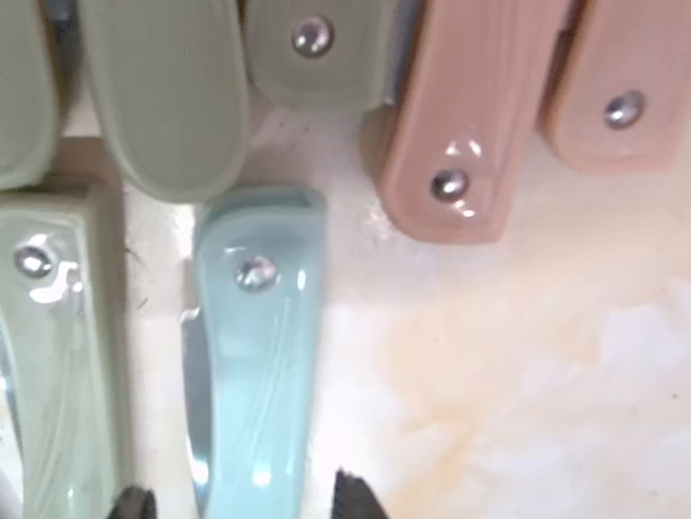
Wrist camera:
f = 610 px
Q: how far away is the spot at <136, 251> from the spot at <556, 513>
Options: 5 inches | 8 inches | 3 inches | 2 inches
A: 5 inches
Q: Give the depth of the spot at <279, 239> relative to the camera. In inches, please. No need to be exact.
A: 4 inches.
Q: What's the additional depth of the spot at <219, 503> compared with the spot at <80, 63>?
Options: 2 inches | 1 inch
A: 2 inches
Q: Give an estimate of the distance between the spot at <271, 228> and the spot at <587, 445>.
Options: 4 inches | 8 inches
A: 4 inches
